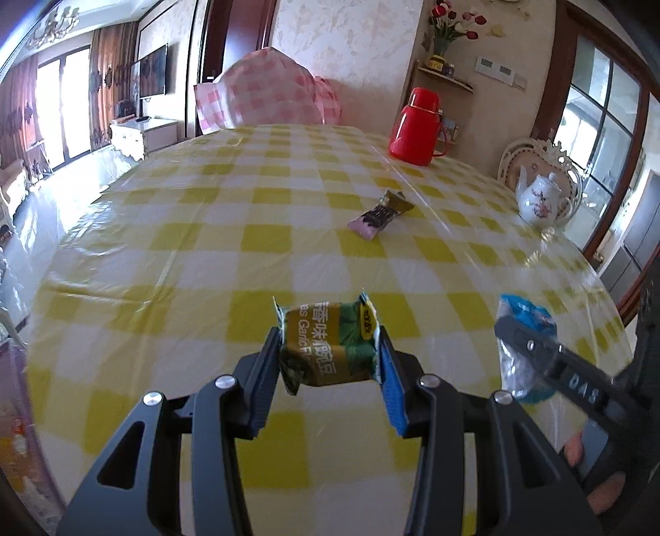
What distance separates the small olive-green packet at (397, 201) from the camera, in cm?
36.4 cm.

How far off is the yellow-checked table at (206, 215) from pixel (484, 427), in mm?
346 mm.

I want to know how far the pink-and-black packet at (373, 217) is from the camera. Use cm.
32.2 cm.

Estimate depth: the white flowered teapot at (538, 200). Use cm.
48.9 cm.

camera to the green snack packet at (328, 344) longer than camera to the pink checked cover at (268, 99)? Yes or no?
No.

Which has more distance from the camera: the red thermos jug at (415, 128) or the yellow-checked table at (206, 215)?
The red thermos jug.

